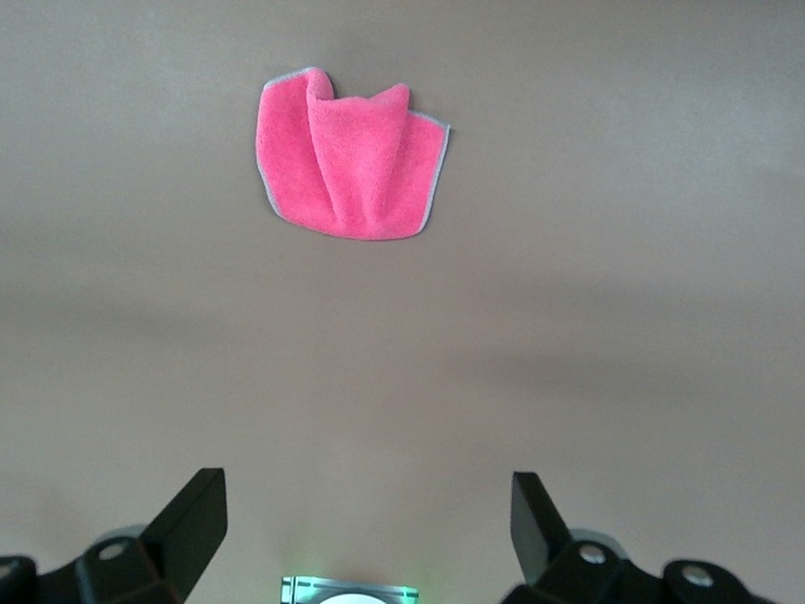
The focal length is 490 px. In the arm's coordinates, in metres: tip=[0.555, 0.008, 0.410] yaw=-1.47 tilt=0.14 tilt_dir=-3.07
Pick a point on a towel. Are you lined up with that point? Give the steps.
Towel: at (350, 166)
Spot straight below the gripper: (393, 264)
Offset right in the picture ≈ -0.043 m
Offset up in the picture ≈ 0.109 m
Picture right, in the arm's axes = (cos(yaw), sin(yaw)) = (cos(-1.47), sin(-1.47)) = (0.101, -0.995)
Picture up, in the arm's axes = (-sin(yaw), cos(yaw)) = (0.995, 0.101)
Move = offset right · picture right + offset up · picture up = -0.043 · (0.101, -0.995) + 0.109 · (0.995, 0.101) = (0.104, 0.054) m
Goal = tip + move = (0.555, 0.008) + (0.104, 0.054) = (0.659, 0.062) m
Distance to move = √(0.104² + 0.054²) = 0.117 m
Lined up (within 0.02 m)? 0.117 ≥ 0.02, so no
